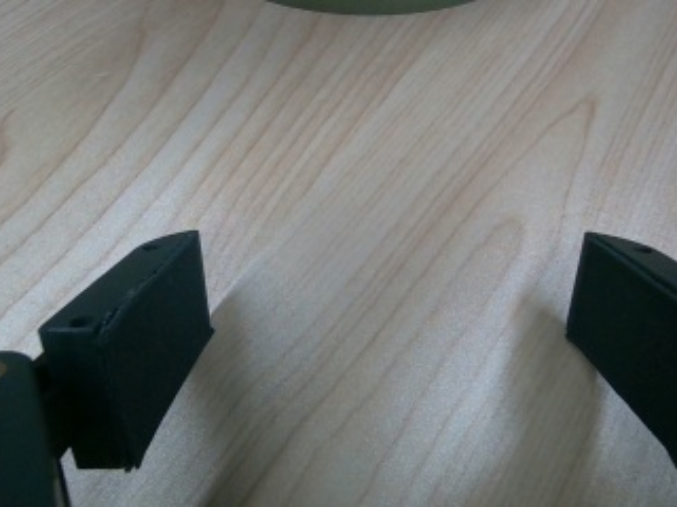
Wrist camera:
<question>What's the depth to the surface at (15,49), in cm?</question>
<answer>approx. 14.3 centimeters</answer>
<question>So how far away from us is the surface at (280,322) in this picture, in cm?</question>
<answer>approx. 10.2 centimeters</answer>
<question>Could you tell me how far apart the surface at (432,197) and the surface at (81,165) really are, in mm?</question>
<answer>approx. 92 millimeters</answer>
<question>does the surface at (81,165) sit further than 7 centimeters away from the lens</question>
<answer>yes</answer>
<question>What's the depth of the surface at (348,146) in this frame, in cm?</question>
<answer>approx. 12.3 centimeters</answer>
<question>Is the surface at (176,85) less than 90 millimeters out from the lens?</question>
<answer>no</answer>
